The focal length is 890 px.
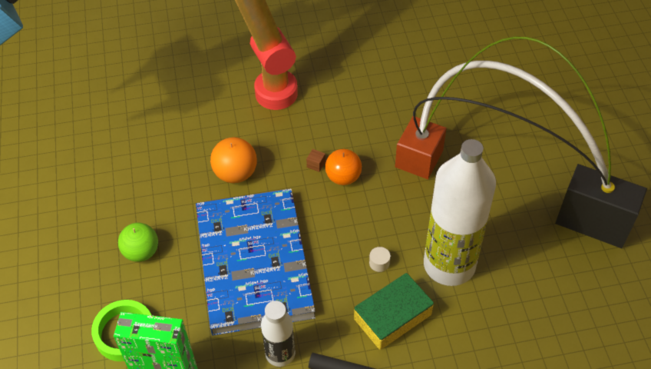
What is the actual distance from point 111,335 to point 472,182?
62.3 centimetres

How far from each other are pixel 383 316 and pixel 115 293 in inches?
17.50

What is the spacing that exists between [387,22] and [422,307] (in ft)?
2.237

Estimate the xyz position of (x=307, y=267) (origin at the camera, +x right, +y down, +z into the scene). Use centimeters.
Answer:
(-3.0, 13.9, 149.7)

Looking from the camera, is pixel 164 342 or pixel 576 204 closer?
pixel 164 342

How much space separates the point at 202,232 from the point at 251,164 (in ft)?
0.489

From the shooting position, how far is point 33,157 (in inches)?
64.62

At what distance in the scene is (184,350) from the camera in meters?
1.273

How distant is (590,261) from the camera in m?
1.497

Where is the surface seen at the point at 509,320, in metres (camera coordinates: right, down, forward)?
(0.296, 0.219, 1.433)

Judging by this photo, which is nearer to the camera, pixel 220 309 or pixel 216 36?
pixel 220 309

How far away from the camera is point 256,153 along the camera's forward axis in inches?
64.59

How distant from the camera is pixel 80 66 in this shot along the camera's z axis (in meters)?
1.775

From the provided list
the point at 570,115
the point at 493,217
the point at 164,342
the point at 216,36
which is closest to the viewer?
the point at 164,342

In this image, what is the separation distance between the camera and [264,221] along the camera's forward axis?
59.98 inches

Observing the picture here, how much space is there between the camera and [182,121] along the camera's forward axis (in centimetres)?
168.7

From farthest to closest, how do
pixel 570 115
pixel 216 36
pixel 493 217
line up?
pixel 216 36
pixel 493 217
pixel 570 115

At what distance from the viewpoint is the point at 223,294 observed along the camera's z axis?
144.1 cm

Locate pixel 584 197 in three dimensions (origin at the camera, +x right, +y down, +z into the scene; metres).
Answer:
(0.423, 0.022, 1.454)

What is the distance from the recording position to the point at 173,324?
123.6cm

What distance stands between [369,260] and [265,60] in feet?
1.330

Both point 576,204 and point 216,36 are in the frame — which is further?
point 216,36

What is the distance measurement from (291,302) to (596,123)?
68.4 cm
